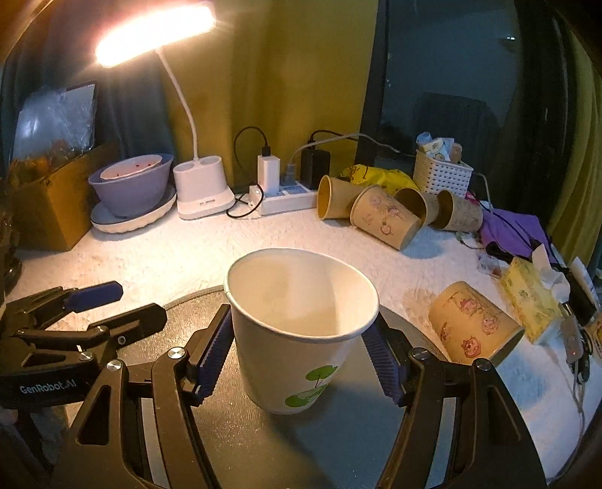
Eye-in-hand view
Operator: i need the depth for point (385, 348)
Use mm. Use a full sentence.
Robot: Relative to the camera, point (385, 348) sits at a depth of 81 millimetres.
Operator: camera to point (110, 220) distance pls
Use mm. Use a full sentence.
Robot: The z-distance from the camera to point (110, 220) is 301 millimetres.
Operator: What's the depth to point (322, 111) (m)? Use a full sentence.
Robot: Seen from the camera, point (322, 111) lies at a depth of 0.351 metres.
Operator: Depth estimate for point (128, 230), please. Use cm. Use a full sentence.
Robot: Point (128, 230) has a depth from the camera of 29.6 centimetres.
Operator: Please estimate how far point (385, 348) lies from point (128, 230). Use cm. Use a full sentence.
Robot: From point (385, 348) to point (128, 230) it is 37.8 centimetres.
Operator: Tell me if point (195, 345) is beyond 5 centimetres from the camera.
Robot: Yes.
